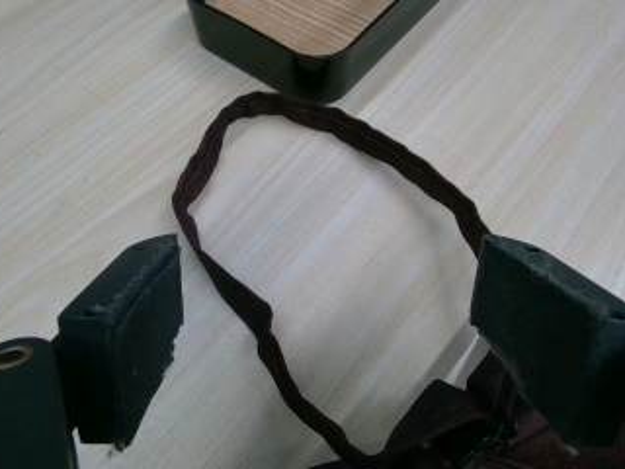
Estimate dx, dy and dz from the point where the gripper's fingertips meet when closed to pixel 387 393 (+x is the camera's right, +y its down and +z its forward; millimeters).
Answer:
(22, 48, 35)

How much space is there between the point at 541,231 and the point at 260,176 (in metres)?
0.121

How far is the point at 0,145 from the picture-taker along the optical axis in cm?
19.6

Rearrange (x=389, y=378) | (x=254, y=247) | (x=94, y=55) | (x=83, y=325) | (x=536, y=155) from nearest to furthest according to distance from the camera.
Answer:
(x=83, y=325), (x=389, y=378), (x=254, y=247), (x=536, y=155), (x=94, y=55)

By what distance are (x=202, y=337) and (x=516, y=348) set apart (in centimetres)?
11.0

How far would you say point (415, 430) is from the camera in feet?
0.370

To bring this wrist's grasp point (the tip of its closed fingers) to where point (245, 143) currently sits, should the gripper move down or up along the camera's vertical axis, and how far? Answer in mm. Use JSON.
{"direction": "up", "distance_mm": 50}

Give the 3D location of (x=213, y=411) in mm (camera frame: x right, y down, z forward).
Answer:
(-34, 61, 145)

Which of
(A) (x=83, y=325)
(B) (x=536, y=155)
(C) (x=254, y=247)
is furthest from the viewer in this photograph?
(B) (x=536, y=155)

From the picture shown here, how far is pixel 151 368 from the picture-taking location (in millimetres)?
78

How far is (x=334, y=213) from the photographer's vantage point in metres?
0.181

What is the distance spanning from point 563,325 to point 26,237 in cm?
19.3

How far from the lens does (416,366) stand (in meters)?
0.154

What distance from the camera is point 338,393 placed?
0.149 m

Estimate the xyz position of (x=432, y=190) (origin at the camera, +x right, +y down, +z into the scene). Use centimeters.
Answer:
(5.1, -1.9, 18.6)

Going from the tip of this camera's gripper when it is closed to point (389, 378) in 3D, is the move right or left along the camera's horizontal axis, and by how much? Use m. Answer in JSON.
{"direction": "right", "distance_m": 0.023}

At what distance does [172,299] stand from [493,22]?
0.236 meters

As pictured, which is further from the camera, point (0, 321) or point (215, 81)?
point (215, 81)

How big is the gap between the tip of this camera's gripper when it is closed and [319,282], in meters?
0.055

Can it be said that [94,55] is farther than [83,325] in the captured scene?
Yes

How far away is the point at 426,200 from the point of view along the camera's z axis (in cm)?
18.5

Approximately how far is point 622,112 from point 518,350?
0.183 metres

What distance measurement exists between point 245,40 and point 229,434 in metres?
0.170

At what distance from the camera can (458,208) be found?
18.2 centimetres

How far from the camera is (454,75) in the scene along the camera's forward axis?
0.219 metres

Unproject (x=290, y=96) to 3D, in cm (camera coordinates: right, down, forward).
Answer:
(-1.1, -6.8, 20.9)

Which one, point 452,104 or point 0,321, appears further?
point 452,104
